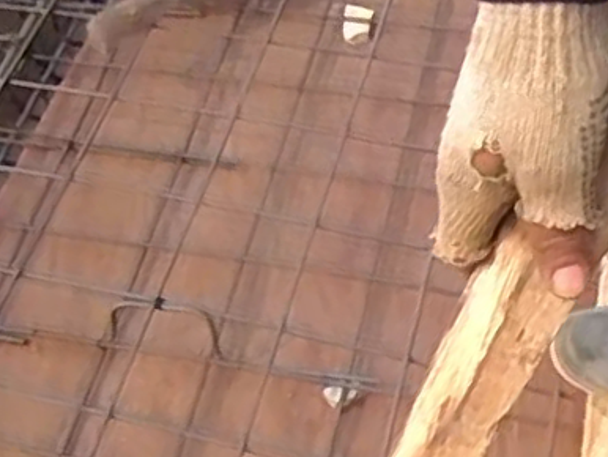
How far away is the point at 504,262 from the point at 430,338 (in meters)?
0.56

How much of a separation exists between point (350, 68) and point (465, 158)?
0.97 meters

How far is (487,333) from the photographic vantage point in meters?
0.47

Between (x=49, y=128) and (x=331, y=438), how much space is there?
0.65 meters

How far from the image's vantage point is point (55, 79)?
1.47 m

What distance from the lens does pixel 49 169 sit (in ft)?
4.20

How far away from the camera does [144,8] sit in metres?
1.37

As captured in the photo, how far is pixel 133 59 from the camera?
134.8cm

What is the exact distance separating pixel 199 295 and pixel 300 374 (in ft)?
0.57

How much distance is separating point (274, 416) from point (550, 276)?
624 mm

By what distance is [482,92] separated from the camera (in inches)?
16.83

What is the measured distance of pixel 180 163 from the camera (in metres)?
1.28

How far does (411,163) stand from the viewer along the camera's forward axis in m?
1.29

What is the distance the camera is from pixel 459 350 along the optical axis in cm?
48.7

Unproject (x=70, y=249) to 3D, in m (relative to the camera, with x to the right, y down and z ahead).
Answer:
(-0.298, 0.028, 1.169)

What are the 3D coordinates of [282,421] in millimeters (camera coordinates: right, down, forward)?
(-24, 216, 1018)

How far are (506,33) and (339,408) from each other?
0.67 meters

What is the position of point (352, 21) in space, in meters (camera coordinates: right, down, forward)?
(0.069, -0.305, 1.457)
